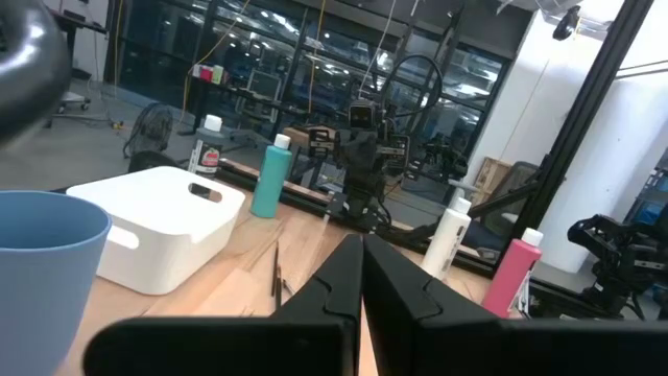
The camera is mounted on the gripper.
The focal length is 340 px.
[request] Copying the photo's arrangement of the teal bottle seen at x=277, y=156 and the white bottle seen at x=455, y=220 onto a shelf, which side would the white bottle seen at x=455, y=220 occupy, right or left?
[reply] Right.
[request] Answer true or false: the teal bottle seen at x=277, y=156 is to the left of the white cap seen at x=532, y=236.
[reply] True.
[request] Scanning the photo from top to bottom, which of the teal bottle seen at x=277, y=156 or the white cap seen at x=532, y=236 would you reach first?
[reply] The teal bottle.
